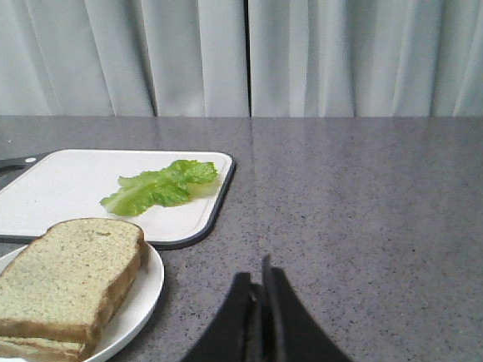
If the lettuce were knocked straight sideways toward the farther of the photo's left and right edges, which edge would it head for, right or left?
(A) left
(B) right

(B) right

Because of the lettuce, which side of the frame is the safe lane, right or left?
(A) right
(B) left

(A) right

